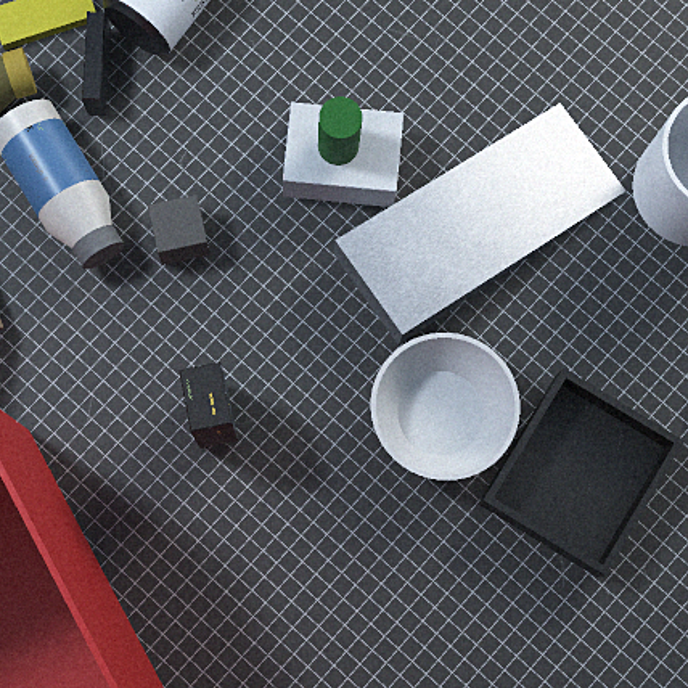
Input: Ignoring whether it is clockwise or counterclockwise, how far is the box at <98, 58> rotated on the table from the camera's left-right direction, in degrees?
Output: 88
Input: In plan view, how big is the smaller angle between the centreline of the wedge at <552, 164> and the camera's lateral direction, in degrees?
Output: 35
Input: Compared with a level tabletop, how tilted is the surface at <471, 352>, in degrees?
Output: 64
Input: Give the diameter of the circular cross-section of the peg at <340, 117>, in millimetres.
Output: 26
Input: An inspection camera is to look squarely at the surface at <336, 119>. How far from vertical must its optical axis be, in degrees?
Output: 0
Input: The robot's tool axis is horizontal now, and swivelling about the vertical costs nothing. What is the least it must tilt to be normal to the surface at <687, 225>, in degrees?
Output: 0
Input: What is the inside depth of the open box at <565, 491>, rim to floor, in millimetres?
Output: 23
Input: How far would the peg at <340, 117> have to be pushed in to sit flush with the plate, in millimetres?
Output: 50
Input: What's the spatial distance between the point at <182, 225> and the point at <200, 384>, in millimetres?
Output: 120
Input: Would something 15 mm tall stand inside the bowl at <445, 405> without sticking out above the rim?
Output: yes
